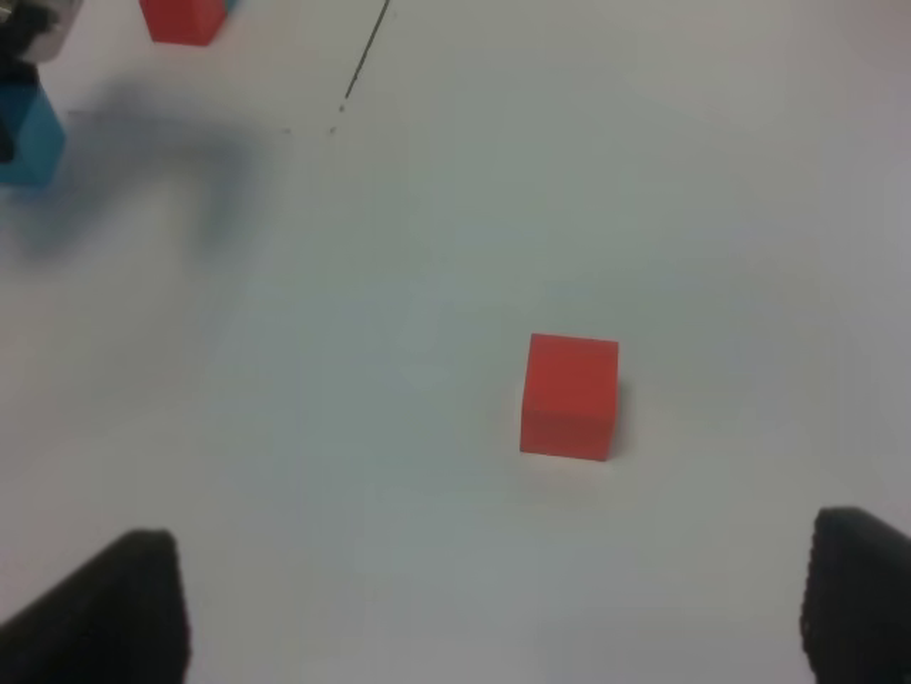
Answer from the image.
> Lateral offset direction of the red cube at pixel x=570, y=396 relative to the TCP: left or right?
right
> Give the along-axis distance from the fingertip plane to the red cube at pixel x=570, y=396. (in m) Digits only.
0.234
